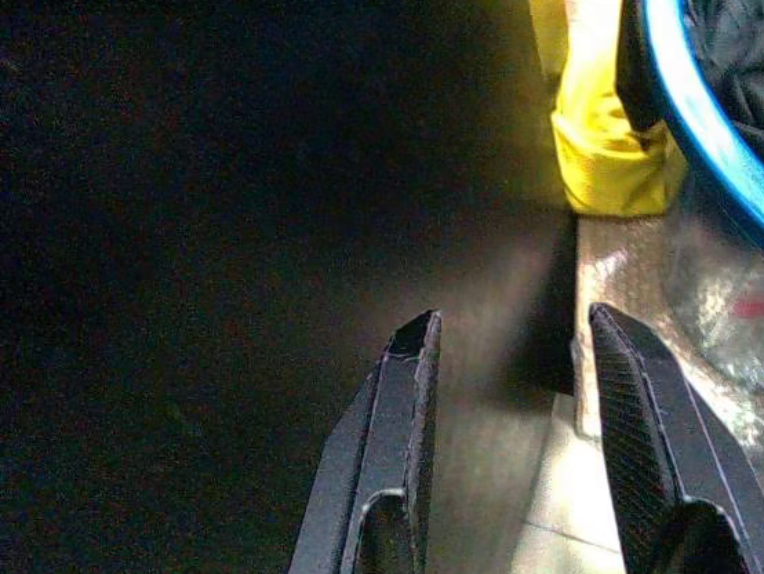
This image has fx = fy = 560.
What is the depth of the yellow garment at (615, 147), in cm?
48.9
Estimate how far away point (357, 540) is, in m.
0.066
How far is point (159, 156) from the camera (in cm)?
10.5
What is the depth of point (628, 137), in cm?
43.9
